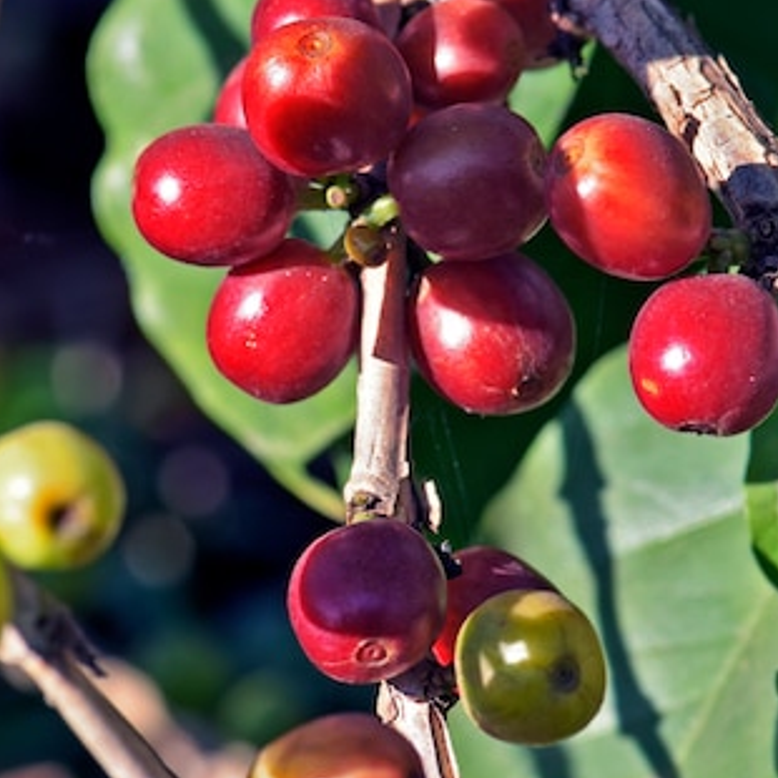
Euclidean distance the large green leaf at (x=656, y=739) to the cluster of coffee cherries at (x=412, y=74):
8.4 centimetres
the cluster of coffee cherries at (x=412, y=74) distance to camera:
26.9 centimetres
the unripe coffee cherry at (x=530, y=666) - width:
1.3 centimetres
distance from the thin twig at (x=415, y=688) to the unripe coffee cherry at (x=530, y=666):
1.3 centimetres
